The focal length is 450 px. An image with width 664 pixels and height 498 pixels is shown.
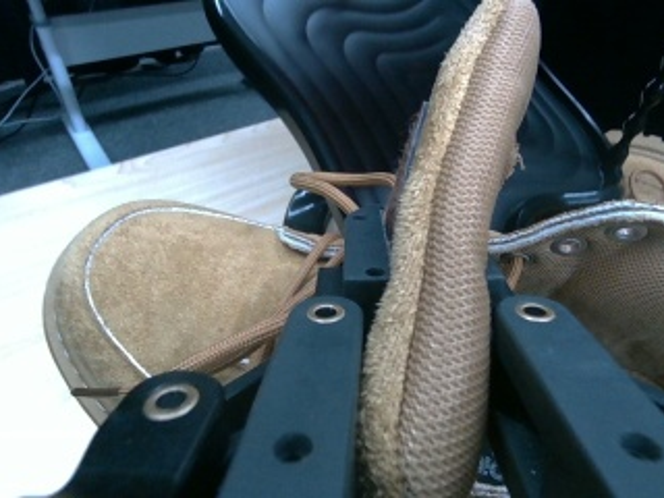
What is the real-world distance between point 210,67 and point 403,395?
229.5 centimetres

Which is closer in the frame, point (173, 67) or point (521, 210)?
point (521, 210)

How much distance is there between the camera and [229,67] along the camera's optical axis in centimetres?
213.6

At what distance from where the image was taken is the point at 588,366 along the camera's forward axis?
0.061 m

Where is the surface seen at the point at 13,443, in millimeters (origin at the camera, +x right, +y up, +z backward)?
(-197, -120, -295)

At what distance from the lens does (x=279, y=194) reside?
0.486 m

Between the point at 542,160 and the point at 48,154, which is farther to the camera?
the point at 48,154

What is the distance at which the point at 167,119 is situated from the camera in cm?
179.7

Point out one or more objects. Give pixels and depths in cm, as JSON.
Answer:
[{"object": "collar", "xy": [443, 258], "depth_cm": 8.0}]

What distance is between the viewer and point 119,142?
167.3 centimetres

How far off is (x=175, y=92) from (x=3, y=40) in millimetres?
581

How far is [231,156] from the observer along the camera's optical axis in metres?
0.527

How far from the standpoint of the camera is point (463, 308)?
0.075 meters

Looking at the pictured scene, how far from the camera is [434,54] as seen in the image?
0.356 meters

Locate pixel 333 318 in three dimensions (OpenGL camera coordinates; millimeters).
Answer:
(0, -12, -80)

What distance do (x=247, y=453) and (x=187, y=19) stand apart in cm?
189.2

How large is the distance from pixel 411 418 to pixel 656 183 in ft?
1.416

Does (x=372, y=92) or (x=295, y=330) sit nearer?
(x=295, y=330)
